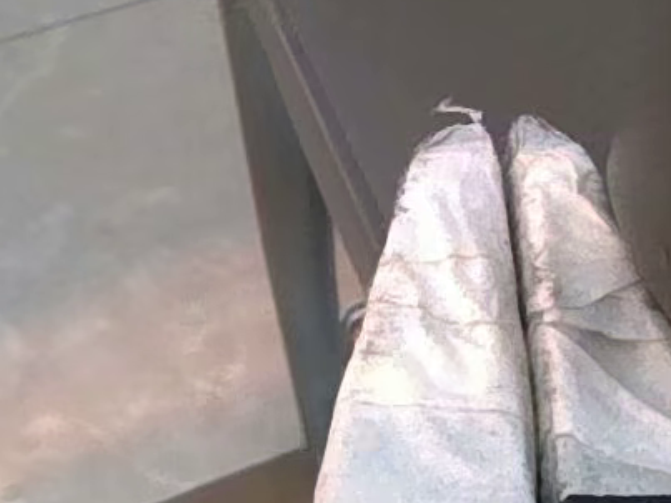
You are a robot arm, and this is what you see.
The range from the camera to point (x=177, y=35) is 1.2 m.
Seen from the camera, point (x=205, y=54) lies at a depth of 1.2 m.
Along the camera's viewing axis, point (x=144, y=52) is 1.2 m out.
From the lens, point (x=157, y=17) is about 1.2 m away.
